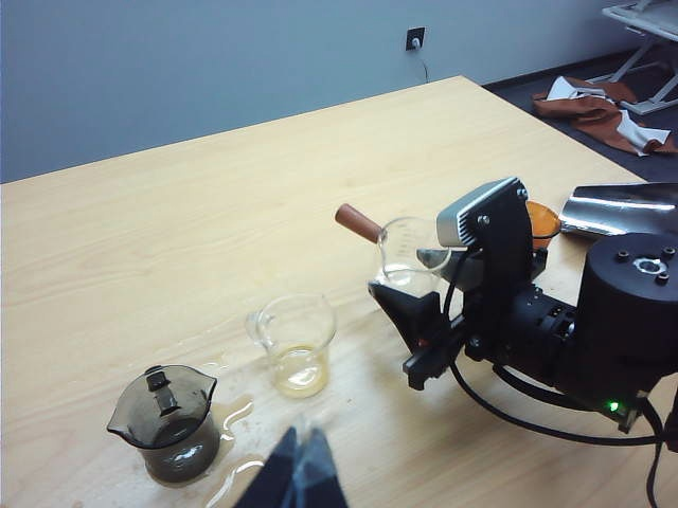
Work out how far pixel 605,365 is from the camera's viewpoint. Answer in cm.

26.5 centimeters

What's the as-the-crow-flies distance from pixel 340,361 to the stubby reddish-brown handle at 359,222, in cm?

11.9 centimeters

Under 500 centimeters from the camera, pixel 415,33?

yes

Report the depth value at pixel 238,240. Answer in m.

0.516 meters

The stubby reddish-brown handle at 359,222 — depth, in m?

0.410 meters

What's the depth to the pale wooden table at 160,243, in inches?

20.1 inches

